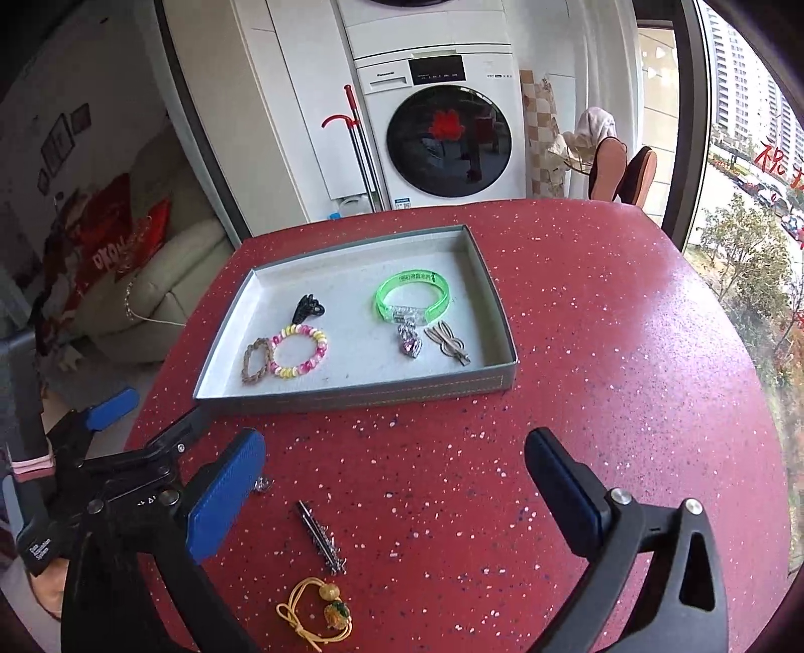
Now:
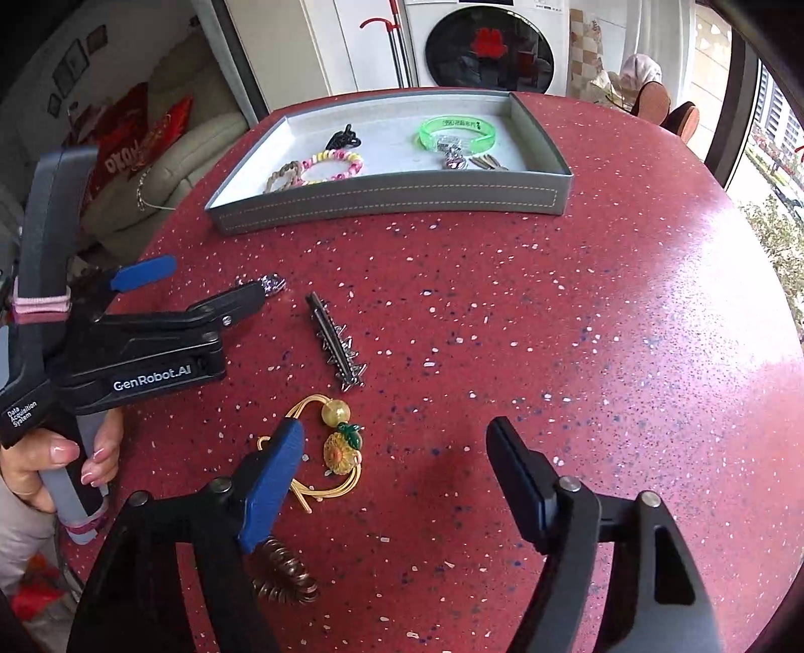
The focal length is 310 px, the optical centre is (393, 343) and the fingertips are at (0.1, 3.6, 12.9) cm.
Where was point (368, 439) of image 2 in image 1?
[355, 607]
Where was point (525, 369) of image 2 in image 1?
[468, 553]
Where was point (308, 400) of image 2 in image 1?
[307, 582]
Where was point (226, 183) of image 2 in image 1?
[208, 360]
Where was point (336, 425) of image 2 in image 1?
[330, 600]
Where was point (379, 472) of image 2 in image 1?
[365, 628]
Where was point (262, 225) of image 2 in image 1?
[246, 413]
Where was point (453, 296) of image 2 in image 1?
[410, 497]
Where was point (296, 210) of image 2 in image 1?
[274, 406]
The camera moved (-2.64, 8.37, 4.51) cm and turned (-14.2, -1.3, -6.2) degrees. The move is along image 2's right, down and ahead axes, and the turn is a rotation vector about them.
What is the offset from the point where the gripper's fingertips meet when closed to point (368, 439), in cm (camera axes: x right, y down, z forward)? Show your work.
In image 1: (355, 607)
Lens distortion: too large to triangulate
Depth by eye ~ 14.3 cm
Right of the camera ~ -1.2 cm
Down from the camera ~ 4.6 cm
From the fingertips = (right, down, depth) - fingertips = (-1.2, 4.6, 14.3) - (0.1, 3.6, 12.9) = (-1.3, 1.0, 1.4) cm
Between the fingers? maybe
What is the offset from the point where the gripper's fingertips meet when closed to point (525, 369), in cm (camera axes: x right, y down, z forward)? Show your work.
In image 1: (468, 553)
Lens distortion: too large to triangulate
Depth by eye ~ 14.6 cm
Right of the camera ~ 6.7 cm
Down from the camera ~ 1.4 cm
From the fingertips = (right, down, depth) - fingertips = (6.7, 1.4, 14.6) - (0.1, 3.6, 12.9) = (6.6, -2.2, 1.7) cm
Between the fingers? no
